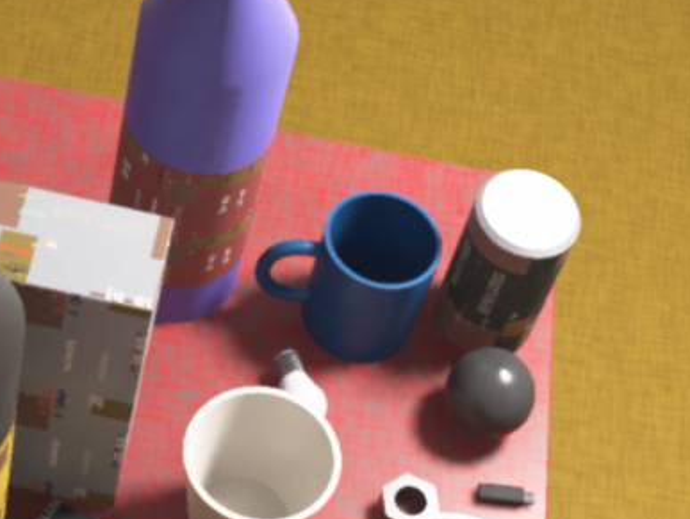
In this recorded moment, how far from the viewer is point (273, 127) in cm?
115.4

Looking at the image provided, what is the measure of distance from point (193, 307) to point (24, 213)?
0.237m

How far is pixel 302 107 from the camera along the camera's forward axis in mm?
2326

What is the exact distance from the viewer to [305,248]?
4.038ft

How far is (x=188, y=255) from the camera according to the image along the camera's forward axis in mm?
1212

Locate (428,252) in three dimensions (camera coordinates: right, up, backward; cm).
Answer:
(5.2, 0.4, -125.8)

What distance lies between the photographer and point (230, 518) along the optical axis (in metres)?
1.110

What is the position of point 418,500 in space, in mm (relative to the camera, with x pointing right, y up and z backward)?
(44, -146, -1226)

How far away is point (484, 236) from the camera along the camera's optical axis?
47.70 inches

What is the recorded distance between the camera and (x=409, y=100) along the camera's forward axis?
7.753 feet

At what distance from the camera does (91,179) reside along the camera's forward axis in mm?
1323

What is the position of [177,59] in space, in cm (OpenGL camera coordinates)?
(-8.9, 10.7, -108.1)

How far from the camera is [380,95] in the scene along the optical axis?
2359 millimetres
